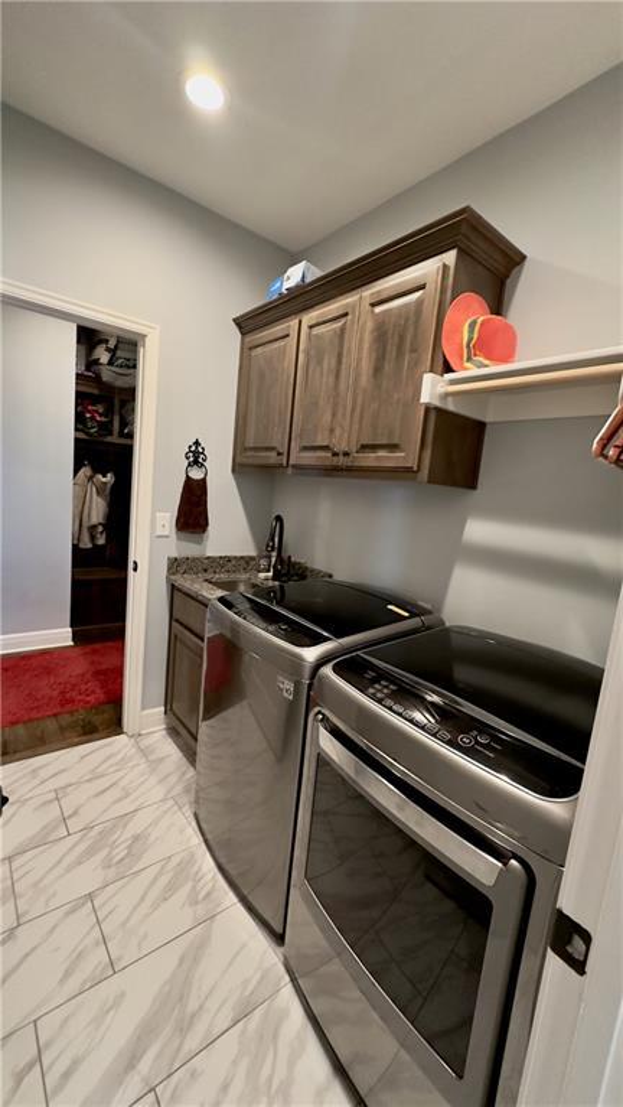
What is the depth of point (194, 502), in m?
2.342
